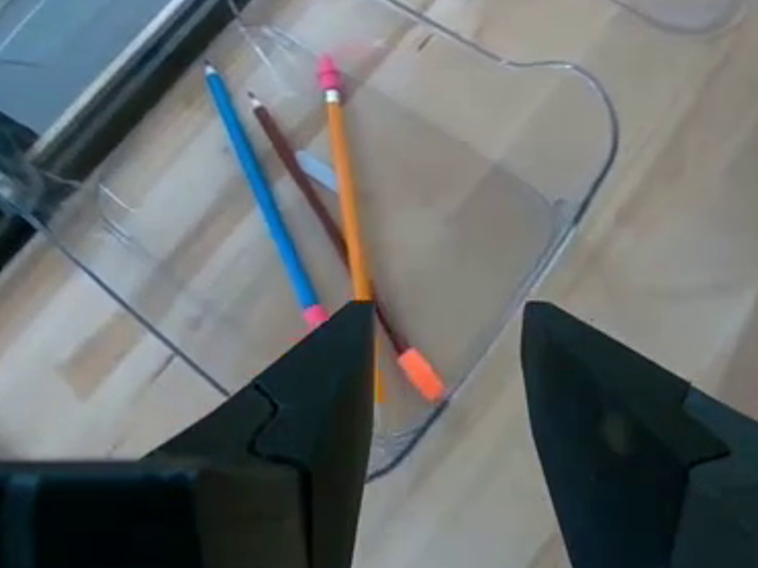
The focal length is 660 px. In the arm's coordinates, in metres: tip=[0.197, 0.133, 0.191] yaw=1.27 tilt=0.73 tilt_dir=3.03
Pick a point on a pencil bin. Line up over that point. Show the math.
Pencil bin: at (546, 182)
Going straight down, the gripper lands at: (500, 421)
Offset right in the image ≈ 0.029 m
Offset up in the image ≈ 0.115 m
Image right, in the arm's axes = (cos(yaw), sin(yaw)) = (cos(1.27), sin(1.27)) = (0.296, 0.955)
Image up, in the arm's axes = (-sin(yaw), cos(yaw)) = (-0.955, 0.296)
Move = offset right × image right + offset up × image up = 0.029 × (0.296, 0.955) + 0.115 × (-0.955, 0.296) = (-0.101, 0.062) m
Goal = tip + move = (0.197, 0.133) + (-0.101, 0.062) = (0.096, 0.195) m
Length of the move = √((-0.101)² + 0.062²) = 0.119 m
Lined up before moving (within 0.02 m)? 0.119 ≥ 0.02, so no
